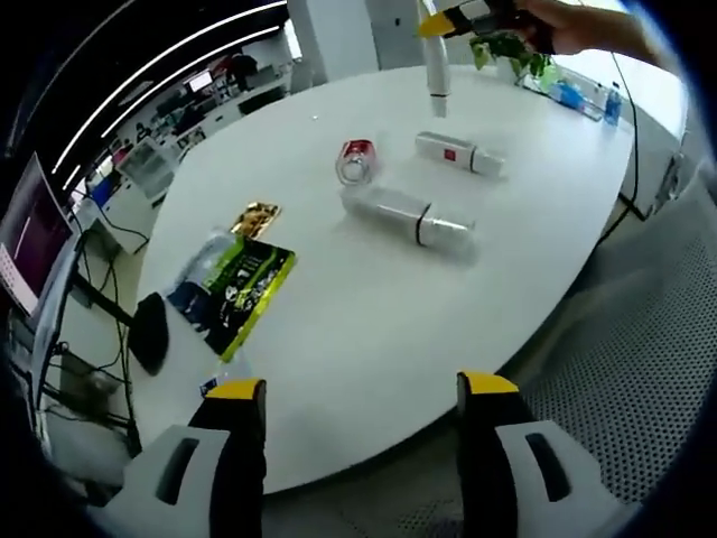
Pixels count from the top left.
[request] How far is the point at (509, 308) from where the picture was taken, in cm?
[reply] I'd say 14.9cm.
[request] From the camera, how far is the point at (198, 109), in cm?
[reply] The camera is 153.5cm from the point at (198, 109).
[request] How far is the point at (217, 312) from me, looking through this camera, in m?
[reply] It's roughly 0.190m from the lens.
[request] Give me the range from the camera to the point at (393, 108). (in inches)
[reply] Somewhere near 17.1in.
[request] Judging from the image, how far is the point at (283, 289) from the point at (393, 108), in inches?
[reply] The distance is about 18.2in.
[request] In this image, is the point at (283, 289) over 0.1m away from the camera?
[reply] yes
